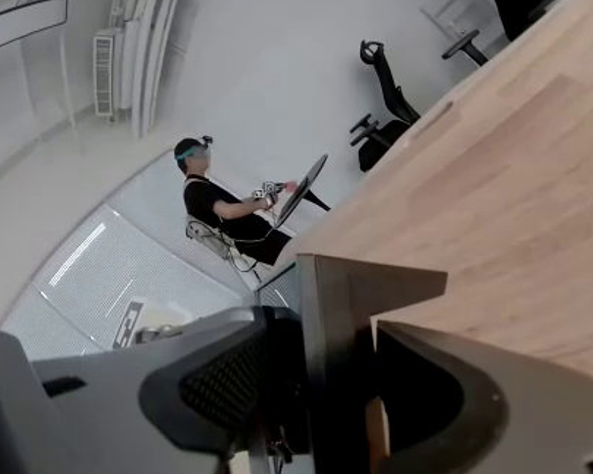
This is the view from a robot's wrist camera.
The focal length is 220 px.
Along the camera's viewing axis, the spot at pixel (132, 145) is 2.26 metres out.
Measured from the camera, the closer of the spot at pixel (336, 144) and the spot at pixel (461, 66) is the spot at pixel (461, 66).
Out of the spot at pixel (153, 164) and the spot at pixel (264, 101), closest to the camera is the spot at pixel (264, 101).
